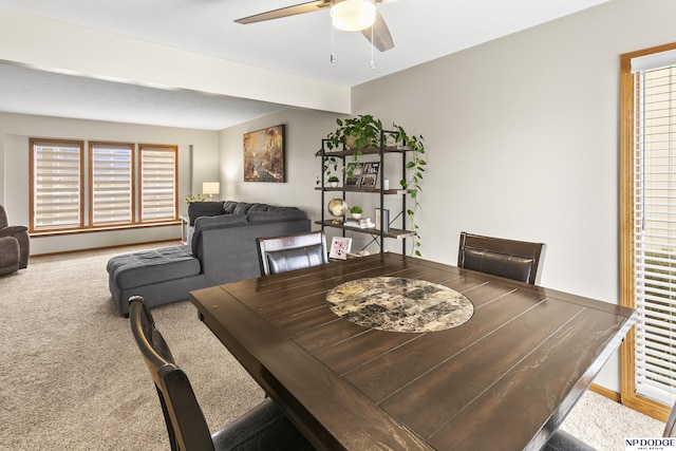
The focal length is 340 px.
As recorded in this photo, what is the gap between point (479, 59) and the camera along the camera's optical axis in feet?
9.11

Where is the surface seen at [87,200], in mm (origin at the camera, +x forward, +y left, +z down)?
(6438, 4756, -481)

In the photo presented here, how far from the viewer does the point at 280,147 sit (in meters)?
5.37

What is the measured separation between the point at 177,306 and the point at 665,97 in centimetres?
422

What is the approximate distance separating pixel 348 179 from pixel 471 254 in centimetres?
209

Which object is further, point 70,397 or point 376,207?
point 376,207

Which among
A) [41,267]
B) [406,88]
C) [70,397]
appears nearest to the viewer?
[70,397]

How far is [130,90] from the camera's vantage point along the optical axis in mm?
4312

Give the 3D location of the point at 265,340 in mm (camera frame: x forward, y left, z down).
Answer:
(1078, 230, 366)

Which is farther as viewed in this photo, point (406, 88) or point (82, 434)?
point (406, 88)

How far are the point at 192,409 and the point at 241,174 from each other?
6.54m

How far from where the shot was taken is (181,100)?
4871mm

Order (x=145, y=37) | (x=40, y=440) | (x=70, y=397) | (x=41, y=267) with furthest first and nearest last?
(x=41, y=267) > (x=145, y=37) > (x=70, y=397) > (x=40, y=440)

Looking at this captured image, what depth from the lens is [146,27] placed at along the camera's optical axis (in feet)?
8.35

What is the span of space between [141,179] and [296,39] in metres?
5.66

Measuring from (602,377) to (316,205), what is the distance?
3448mm

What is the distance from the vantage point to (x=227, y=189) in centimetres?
748

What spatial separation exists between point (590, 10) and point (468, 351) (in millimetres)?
2427

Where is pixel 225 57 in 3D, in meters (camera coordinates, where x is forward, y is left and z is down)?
(3.17, 1.05, -1.57)

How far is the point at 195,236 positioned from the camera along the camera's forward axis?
3.74 metres

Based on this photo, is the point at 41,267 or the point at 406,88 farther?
the point at 41,267

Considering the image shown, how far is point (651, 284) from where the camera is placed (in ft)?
6.61

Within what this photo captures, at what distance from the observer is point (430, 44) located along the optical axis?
278 centimetres
